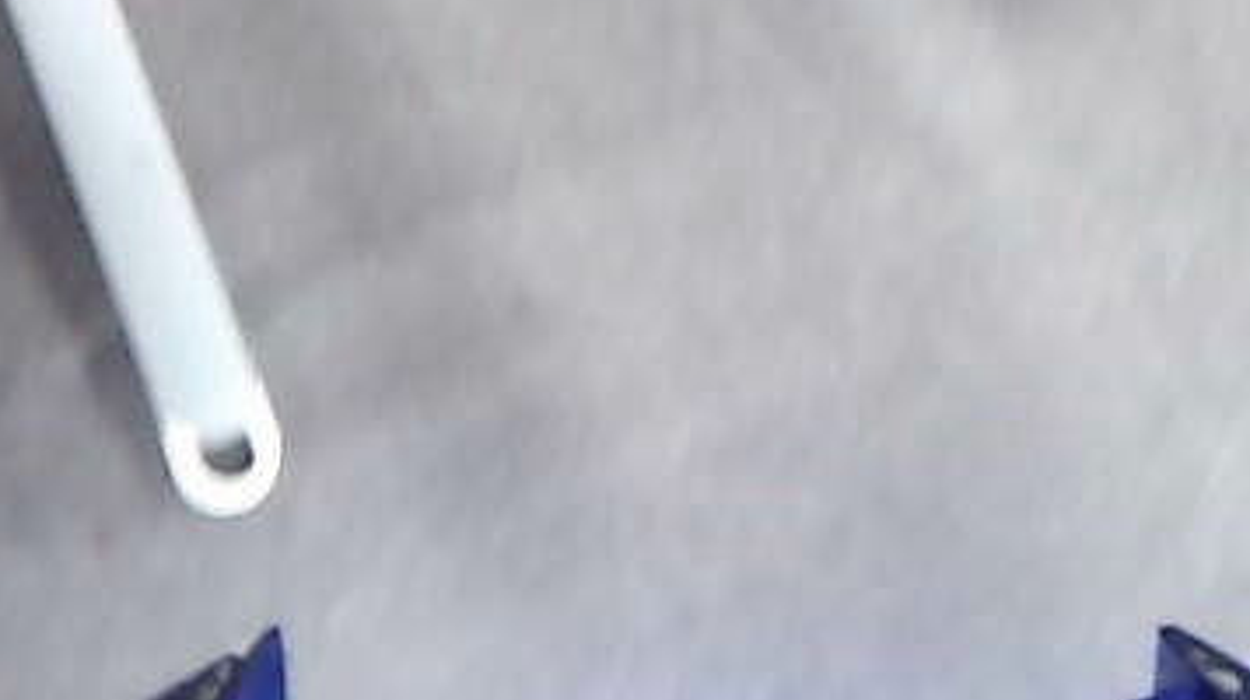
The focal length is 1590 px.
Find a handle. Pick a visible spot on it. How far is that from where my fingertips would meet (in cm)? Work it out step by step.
Where the fingertips would meet: at (715, 687), depth ≈ 13.3 cm
Handle: at (211, 400), depth ≈ 30.0 cm
Forward = object depth − fingertip depth = 30.0 − 13.3 = 16.7 cm
Right of the fingertips ≈ -9.5 cm
Down from the fingertips ≈ -2.0 cm
Distance = √(forward² + right² + down²) = √(16.7² + (-9.5)² + (-2.0)²) = 19.3 cm
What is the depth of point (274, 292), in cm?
31.5
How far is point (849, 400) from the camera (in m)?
0.355
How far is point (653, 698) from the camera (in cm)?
32.2
